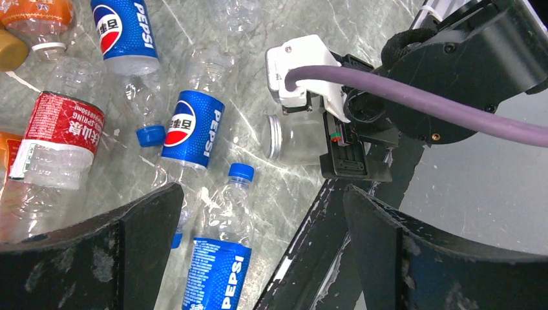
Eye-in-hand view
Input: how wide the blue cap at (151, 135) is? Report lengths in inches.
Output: 1.2 in.
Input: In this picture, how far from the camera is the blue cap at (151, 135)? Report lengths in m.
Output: 0.307 m.
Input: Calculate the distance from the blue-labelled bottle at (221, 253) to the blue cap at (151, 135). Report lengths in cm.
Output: 15.0 cm.
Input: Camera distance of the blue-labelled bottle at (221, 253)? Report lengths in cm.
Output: 29.8 cm.
